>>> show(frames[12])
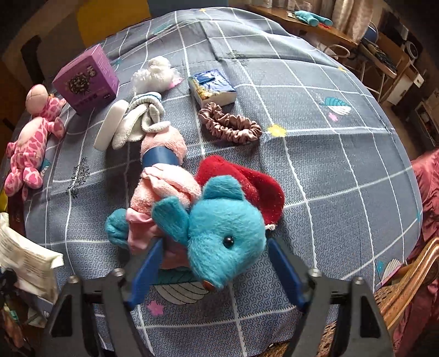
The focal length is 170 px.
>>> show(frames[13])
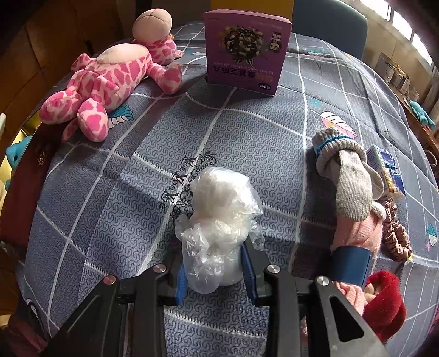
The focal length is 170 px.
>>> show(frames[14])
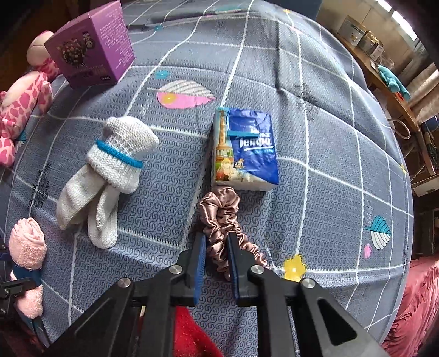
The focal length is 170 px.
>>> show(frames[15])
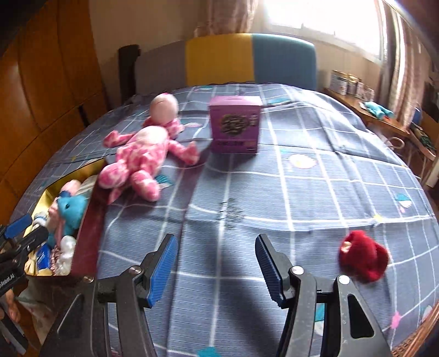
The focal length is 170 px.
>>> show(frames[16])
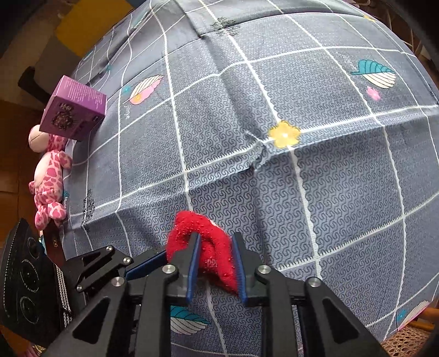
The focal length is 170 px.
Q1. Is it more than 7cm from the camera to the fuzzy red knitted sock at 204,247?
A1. Yes.

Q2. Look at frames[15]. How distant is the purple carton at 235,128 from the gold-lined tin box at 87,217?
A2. 31.8cm.

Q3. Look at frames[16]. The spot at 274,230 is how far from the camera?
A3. 12.4cm.

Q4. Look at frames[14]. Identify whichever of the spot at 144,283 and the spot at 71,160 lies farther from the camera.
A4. The spot at 71,160.

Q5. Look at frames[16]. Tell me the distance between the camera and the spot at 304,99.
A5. 12.6cm.

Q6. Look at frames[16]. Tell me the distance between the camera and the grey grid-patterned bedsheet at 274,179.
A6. 12.7cm.

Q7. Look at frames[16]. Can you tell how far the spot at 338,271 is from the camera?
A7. 10.1cm.

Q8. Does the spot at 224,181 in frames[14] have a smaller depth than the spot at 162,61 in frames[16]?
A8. Yes.

